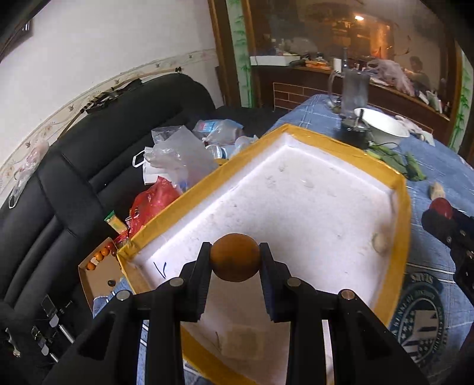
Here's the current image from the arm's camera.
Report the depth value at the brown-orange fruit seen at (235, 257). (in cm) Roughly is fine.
10 cm.
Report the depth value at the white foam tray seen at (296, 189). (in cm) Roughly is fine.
24 cm.
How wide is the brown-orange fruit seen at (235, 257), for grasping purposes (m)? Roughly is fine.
0.03 m.
